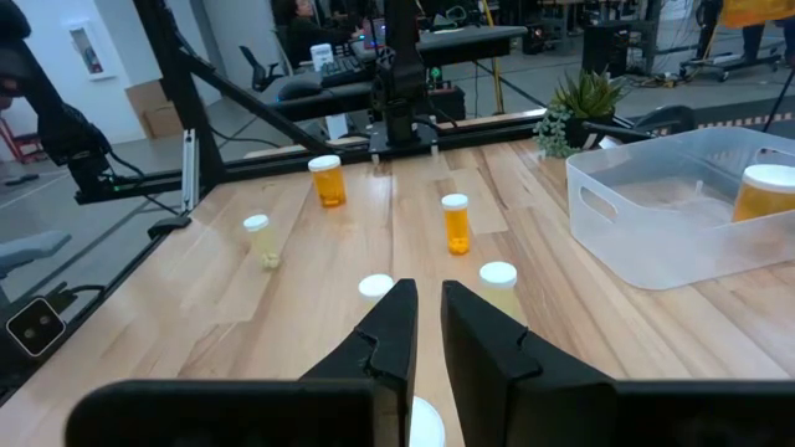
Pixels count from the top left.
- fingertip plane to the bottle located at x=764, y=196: 226 millimetres
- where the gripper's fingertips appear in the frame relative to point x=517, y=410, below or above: above
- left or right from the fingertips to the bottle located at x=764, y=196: right
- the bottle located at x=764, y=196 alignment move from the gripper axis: 296 millimetres to the right and 39 millimetres down
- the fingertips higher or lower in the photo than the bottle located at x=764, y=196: lower
